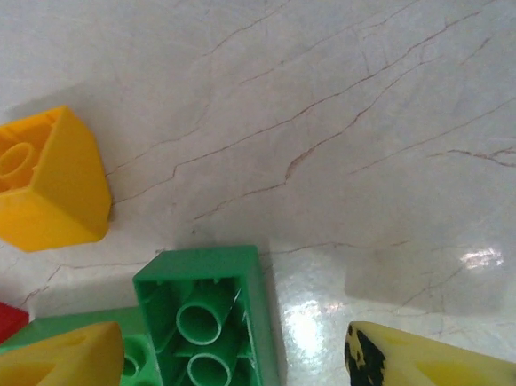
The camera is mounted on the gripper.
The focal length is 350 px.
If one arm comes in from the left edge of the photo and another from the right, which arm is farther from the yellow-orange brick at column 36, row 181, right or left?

right

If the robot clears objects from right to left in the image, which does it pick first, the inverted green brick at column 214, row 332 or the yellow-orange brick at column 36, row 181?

the inverted green brick

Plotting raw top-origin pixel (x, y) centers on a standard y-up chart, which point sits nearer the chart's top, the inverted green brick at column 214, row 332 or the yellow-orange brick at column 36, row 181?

the inverted green brick

